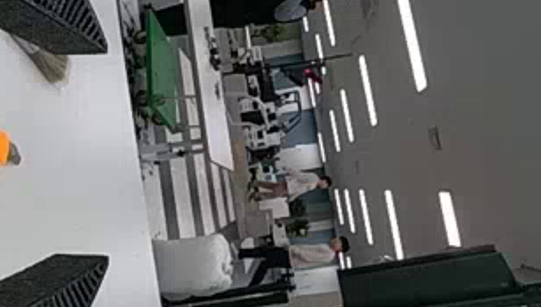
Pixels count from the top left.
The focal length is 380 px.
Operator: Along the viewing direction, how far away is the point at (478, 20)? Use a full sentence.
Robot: The camera's distance to the point at (478, 20) comes out to 10.4 feet.
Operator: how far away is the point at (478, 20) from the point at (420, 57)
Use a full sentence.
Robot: Measured in 3D, the distance from the point at (420, 57) to the point at (478, 20) is 3.9 feet.
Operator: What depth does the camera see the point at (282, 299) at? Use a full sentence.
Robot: The depth of the point at (282, 299) is 7.7 feet.
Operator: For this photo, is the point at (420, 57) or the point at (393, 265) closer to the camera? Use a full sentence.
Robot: The point at (420, 57) and the point at (393, 265) differ in depth, and the closer of them is the point at (393, 265).
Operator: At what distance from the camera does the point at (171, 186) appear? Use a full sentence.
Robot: The point at (171, 186) appears at a camera distance of 10.9 feet.
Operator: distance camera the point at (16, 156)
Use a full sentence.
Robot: The camera depth at the point at (16, 156) is 1.2 feet.
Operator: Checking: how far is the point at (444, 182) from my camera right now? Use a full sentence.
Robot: The point at (444, 182) appears at a camera distance of 14.1 feet.
